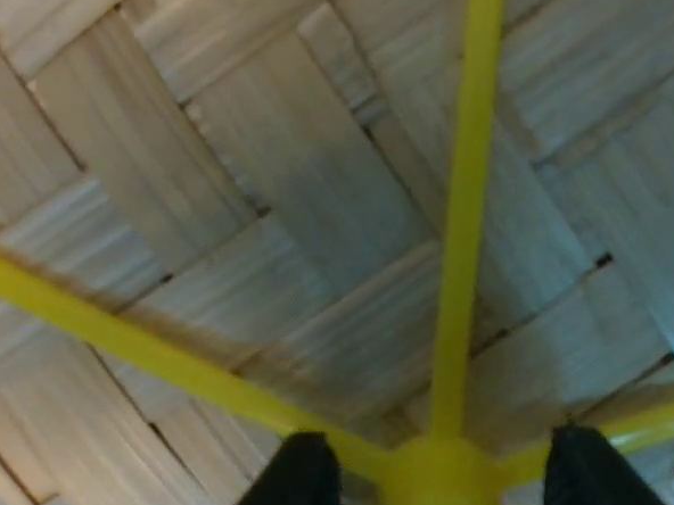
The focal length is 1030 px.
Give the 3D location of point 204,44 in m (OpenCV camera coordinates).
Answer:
(-0.015, -0.024, 0.123)

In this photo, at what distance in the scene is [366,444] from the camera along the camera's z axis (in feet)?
0.421

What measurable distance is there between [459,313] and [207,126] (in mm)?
38

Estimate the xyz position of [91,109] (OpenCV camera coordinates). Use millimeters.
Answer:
(-29, -17, 126)

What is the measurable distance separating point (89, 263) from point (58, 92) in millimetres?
21

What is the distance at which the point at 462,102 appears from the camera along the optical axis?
0.121m

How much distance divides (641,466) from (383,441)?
0.034 meters

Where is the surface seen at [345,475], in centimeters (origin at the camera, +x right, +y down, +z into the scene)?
(0.1, 2.9, 13.2)

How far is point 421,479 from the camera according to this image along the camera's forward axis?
121mm

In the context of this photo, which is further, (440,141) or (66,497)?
(66,497)

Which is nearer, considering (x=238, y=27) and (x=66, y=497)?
(x=238, y=27)

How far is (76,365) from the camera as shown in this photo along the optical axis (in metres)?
0.135

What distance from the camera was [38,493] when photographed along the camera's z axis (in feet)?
0.470

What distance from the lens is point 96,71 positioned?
0.125 meters

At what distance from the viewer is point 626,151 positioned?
0.121 m

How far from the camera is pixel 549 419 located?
0.424ft

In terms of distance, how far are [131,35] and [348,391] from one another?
5.1cm

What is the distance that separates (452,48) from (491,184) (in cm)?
1.7

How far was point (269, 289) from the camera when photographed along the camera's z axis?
12.9 cm

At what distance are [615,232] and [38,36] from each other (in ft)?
0.239
